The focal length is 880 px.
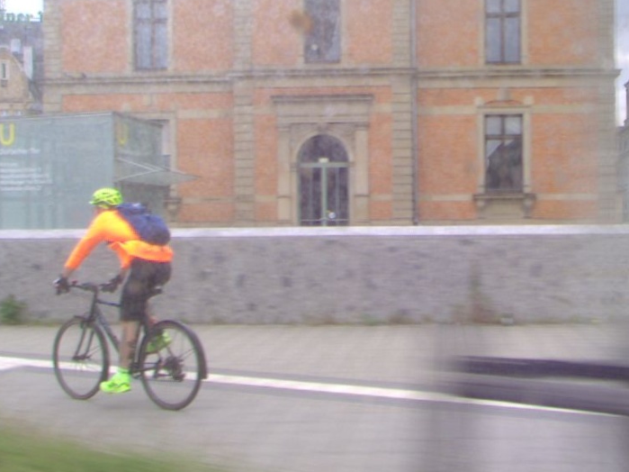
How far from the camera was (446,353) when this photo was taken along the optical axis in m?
9.72

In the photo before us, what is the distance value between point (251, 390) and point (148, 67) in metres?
30.9

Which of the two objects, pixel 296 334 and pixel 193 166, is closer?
pixel 296 334

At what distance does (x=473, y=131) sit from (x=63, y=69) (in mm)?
14586

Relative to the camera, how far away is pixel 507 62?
3017 cm

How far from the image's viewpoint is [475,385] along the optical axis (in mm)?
7747

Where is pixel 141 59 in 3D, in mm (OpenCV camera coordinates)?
(-6092, -6043, 32425)

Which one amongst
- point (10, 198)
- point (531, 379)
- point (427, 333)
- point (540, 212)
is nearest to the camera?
point (531, 379)

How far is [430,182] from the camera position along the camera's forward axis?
3030cm

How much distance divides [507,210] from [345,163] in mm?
8411

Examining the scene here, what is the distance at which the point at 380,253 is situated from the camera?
12.7 meters

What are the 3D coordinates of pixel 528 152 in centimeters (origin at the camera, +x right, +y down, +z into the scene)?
(740, -274, 2982)

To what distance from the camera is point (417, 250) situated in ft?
41.1

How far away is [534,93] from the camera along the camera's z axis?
2977 cm

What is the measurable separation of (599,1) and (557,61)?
2923 cm

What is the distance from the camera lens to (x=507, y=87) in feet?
98.1

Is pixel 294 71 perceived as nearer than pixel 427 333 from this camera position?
No

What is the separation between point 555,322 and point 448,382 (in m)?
4.54

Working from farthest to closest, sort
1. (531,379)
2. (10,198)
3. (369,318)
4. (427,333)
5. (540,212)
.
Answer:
(540,212) > (10,198) > (369,318) > (427,333) > (531,379)

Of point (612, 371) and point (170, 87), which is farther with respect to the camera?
point (170, 87)

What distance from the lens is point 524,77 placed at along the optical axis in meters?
29.7

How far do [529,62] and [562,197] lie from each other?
4.63m

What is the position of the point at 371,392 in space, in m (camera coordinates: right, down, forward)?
(0.50, 1.30, 7.63)
